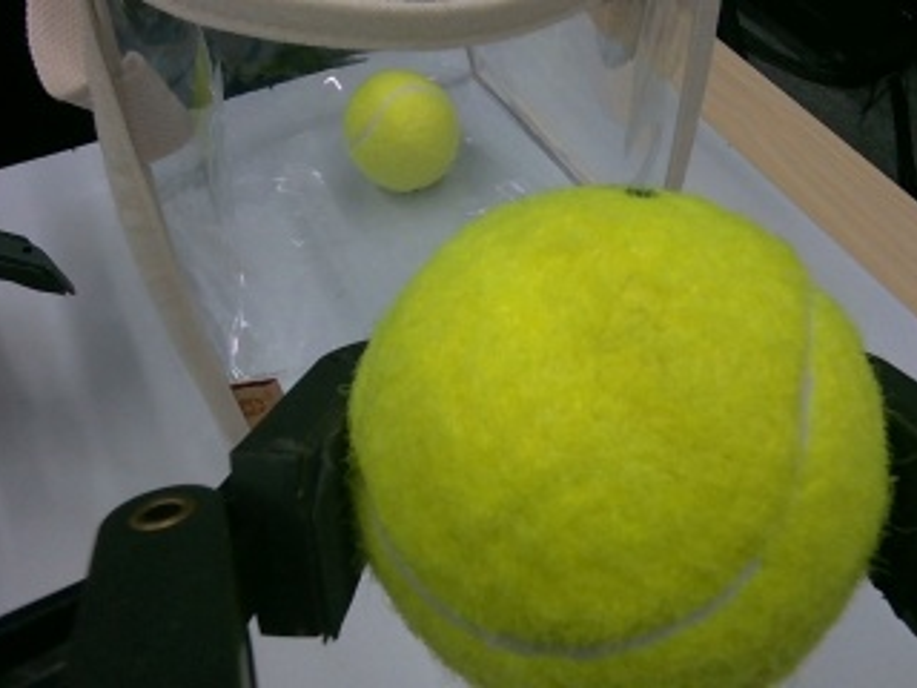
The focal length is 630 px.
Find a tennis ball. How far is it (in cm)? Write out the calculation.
Pixel: (399, 121)
Edge pixels: (353, 98), (451, 163)
Size in pixels = √((451 - 353)² + (163 - 98)²) = 118 px
Real size ≈ 6.3 cm
Distance from the camera = focal length · real size / size in pixels = 630 · 6.3 / 118 = 33.6 cm
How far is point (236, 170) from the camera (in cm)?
38.7
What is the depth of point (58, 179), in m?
0.374
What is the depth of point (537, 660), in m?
0.060
